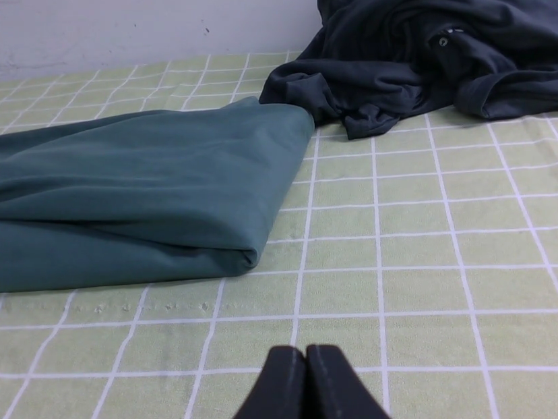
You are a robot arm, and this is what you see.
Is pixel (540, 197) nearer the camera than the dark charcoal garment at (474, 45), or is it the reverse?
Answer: pixel (540, 197)
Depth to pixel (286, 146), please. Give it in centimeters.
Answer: 47.0
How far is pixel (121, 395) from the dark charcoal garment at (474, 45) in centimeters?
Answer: 38.3
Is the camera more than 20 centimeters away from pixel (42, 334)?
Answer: Yes.
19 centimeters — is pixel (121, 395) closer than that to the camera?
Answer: No.
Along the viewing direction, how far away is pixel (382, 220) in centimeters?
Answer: 41.2
